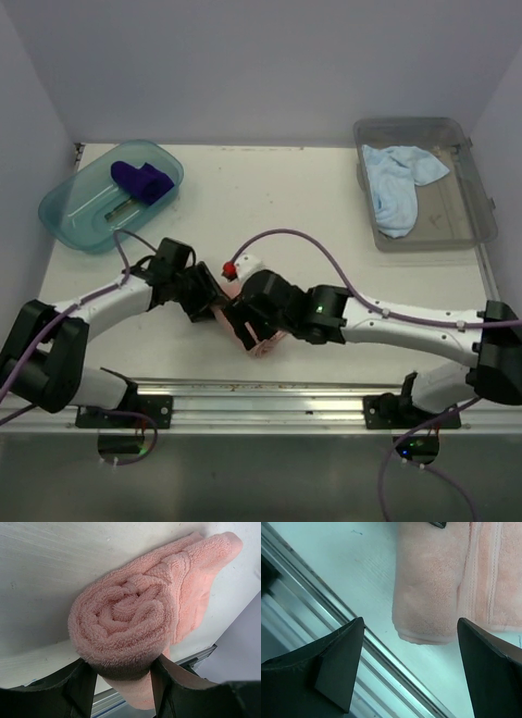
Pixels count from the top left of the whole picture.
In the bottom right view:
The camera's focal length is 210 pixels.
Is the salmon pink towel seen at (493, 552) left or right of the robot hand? right
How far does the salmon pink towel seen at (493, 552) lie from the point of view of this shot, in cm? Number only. 25.3
